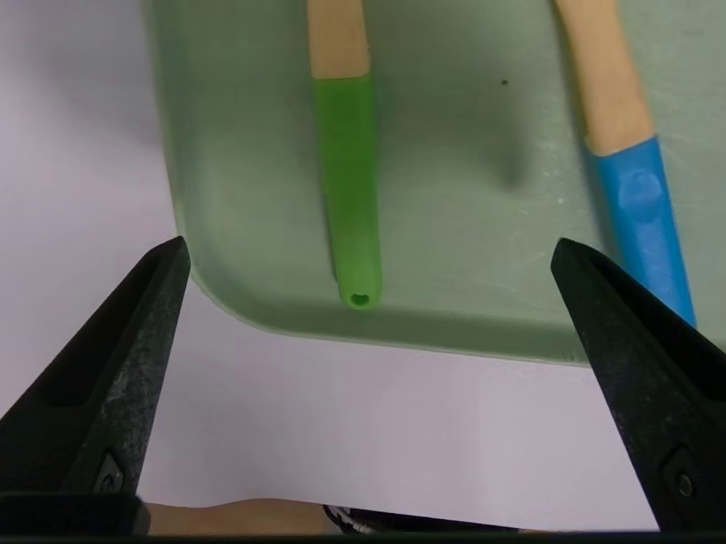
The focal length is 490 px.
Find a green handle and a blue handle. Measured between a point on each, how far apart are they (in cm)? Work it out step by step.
Green handle: pixel (347, 190), depth ≈ 13.7 cm
Blue handle: pixel (643, 203), depth ≈ 12.8 cm
Gap across the image ≈ 7.8 cm
Depth gap = 13.7 − 12.8 = 0.9 cm
Total distance = √(gap across the image² + depth gap²) = √(7.8² + 0.9²) = 7.9 cm
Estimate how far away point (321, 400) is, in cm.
21.4
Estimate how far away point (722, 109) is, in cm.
12.5
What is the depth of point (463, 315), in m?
0.173
